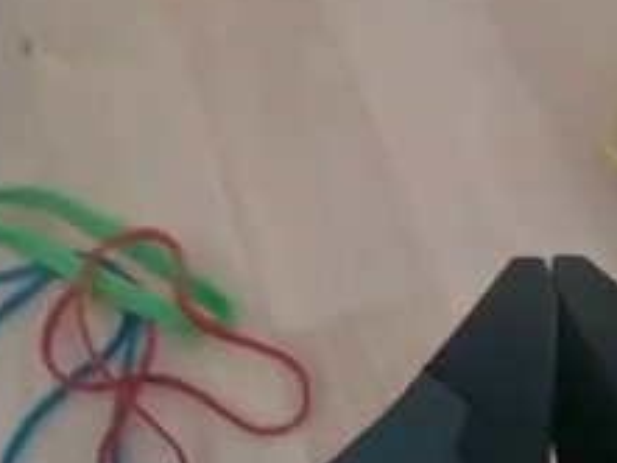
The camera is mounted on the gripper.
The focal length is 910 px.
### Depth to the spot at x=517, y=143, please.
Approximately 26.1 centimetres

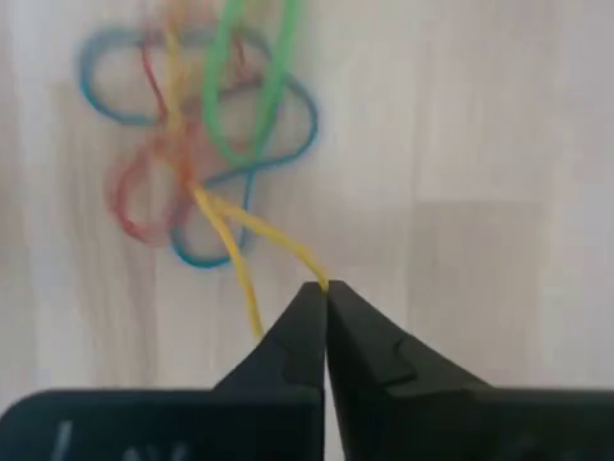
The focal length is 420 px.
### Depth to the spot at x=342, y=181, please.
Approximately 14.8 centimetres

